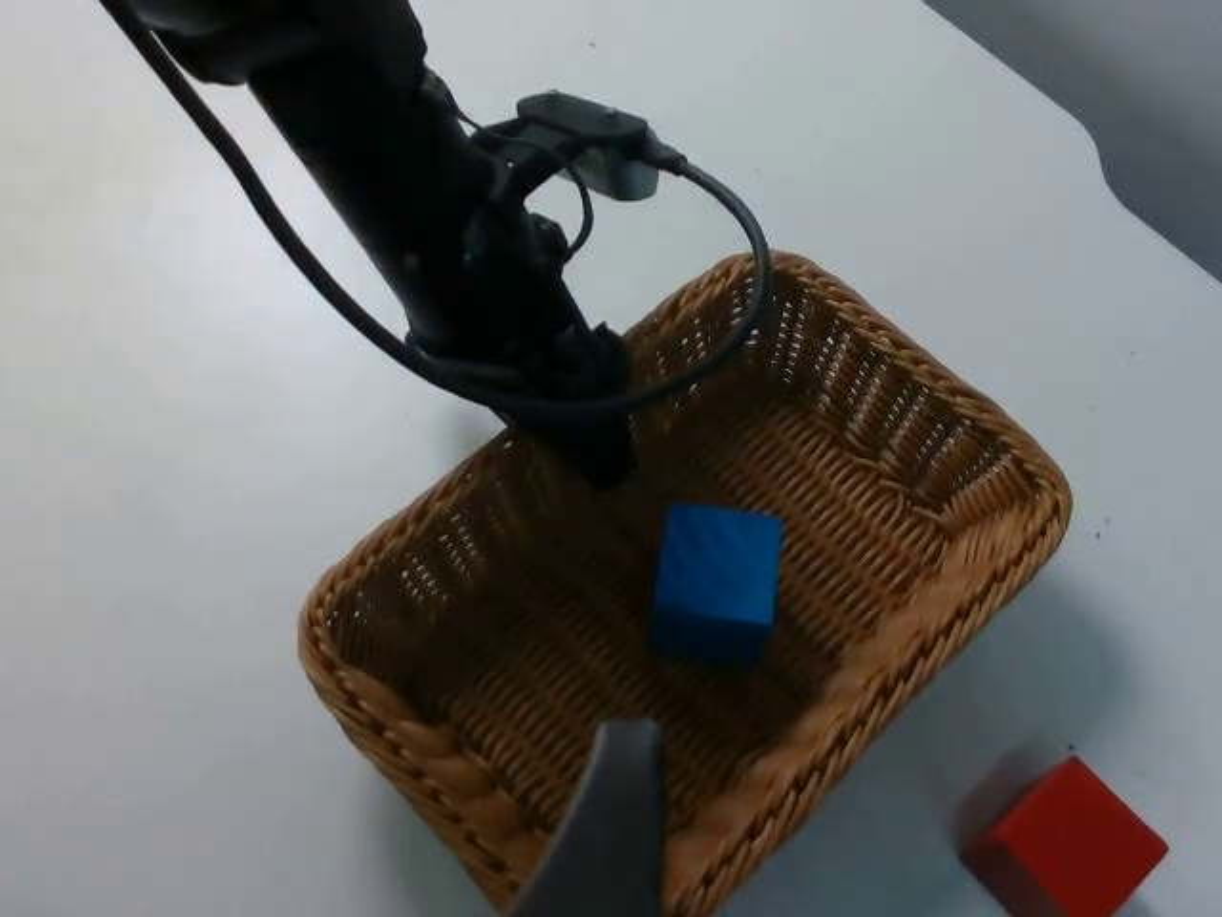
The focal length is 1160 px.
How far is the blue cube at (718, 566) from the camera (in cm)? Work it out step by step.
Real size ≈ 7.0 cm
Edge pixels: (708, 661), (725, 509)
Size in the image = √((725 − 708)² + (661 − 509)²) = 153 px
Distance = focal length × real size / size in the image = 1160 × 7.0 / 153 = 53.1 cm
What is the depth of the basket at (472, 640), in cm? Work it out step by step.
Real size ≈ 29.9 cm
Edge pixels: (429, 822), (940, 365)
Size in the image = √((940 − 429)² + (822 − 365)²) = 686 px
Distance = focal length × real size / size in the image = 1160 × 29.9 / 686 = 50.6 cm
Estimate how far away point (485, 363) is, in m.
0.448
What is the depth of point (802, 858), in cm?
49.6
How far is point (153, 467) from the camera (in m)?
0.569
